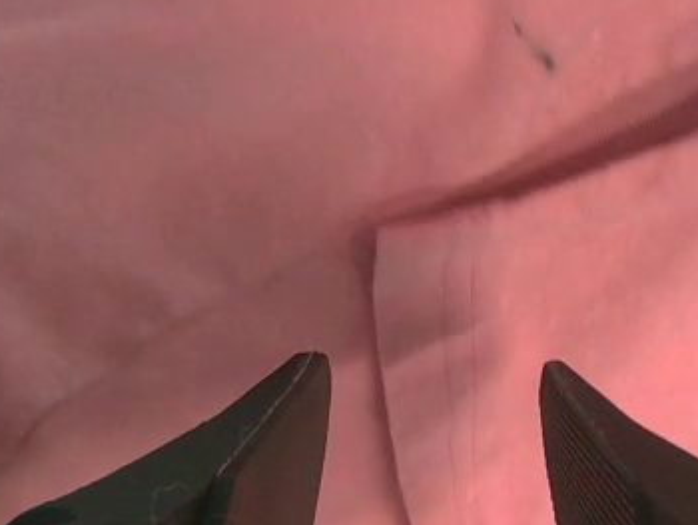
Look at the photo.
Can you see whether the point at <533, 382> or the point at <116, 178> is farther from the camera? the point at <533, 382>
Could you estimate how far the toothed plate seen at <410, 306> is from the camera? no toothed plate in view
